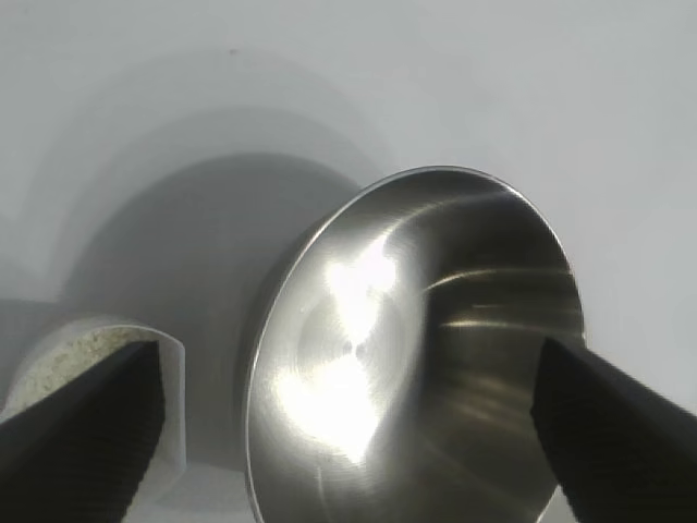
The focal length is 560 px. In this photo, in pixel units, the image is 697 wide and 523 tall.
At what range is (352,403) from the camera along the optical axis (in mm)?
350

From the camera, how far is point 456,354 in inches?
14.04

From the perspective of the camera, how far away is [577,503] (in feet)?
0.345

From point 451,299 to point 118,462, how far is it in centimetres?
27.2

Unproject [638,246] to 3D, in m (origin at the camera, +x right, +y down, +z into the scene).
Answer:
(0.252, 0.000, 0.503)

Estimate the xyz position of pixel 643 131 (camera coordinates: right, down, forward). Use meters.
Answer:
(0.257, -0.103, 0.507)

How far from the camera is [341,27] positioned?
1.198 ft

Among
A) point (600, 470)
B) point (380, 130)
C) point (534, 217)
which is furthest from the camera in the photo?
point (380, 130)

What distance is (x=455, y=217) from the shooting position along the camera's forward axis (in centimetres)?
31.6

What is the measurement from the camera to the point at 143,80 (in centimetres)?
29.9

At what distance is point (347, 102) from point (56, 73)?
0.550 ft

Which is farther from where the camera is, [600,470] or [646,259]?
[646,259]

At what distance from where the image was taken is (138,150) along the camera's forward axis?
0.298 meters

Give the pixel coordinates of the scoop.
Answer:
(72, 360)

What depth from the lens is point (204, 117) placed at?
317 millimetres

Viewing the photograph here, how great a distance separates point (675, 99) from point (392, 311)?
379mm

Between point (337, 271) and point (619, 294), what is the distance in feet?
0.914

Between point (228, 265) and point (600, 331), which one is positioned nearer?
point (228, 265)

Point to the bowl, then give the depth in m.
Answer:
(425,349), 0.363 m
